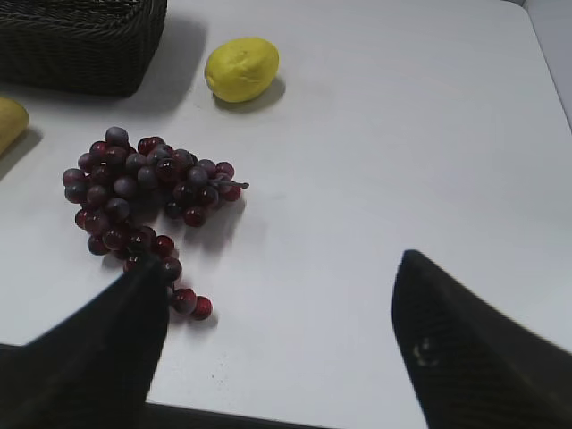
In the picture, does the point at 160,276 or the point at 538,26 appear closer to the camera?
the point at 160,276

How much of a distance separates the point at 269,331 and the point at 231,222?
105 mm

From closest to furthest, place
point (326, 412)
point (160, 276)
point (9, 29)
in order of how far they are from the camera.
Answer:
point (160, 276)
point (326, 412)
point (9, 29)

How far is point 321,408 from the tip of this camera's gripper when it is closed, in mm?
223

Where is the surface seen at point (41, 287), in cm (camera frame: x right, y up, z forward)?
(-19.3, -7.0, 34.7)

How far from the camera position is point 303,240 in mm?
386

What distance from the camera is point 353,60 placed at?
1.776 feet

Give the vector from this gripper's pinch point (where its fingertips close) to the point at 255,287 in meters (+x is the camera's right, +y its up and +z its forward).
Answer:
(-0.026, -0.047, 0.236)

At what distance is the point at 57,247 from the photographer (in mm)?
368

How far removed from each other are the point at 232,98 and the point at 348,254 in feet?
0.671

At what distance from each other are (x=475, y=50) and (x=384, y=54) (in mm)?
120

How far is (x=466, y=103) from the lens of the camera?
50.5cm

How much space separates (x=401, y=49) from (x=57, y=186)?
0.426 metres

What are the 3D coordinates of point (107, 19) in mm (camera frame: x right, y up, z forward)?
(-218, 217, 536)

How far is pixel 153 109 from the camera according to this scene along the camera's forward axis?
1.542 feet

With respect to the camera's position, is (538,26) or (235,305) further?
(538,26)

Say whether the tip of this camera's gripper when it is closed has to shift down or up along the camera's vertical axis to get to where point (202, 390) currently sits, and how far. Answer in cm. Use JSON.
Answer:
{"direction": "down", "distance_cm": 10.9}

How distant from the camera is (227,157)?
0.437 metres

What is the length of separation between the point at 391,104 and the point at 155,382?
367 mm

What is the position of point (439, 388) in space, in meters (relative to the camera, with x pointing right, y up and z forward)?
(0.032, -0.040, 0.094)

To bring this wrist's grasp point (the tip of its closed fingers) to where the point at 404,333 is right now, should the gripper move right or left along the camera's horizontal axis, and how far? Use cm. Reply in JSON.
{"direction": "right", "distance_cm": 3.1}

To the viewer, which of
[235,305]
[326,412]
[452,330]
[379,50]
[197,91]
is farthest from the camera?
[379,50]

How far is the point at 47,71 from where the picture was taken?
441 mm

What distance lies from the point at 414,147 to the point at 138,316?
40.6 cm

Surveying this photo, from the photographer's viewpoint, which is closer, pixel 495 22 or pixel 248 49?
pixel 248 49

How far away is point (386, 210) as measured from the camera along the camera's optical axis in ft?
1.346

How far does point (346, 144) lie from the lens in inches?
18.02
